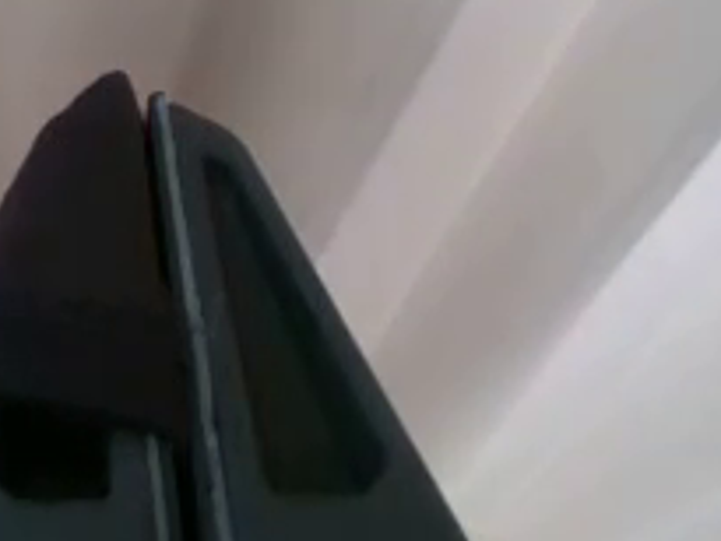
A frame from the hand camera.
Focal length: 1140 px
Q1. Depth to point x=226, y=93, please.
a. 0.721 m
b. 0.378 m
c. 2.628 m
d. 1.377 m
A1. a.

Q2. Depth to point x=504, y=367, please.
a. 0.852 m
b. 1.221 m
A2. a.

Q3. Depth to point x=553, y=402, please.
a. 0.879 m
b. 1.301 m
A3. a.

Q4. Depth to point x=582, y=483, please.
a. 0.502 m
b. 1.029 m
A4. b.

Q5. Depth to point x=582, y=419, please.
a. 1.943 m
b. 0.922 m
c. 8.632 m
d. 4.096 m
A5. b.

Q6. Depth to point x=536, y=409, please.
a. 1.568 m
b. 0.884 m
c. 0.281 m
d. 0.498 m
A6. b.

